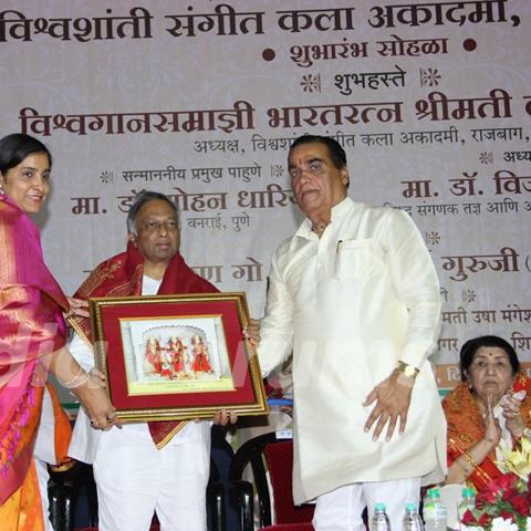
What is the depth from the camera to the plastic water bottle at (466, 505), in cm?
284.0
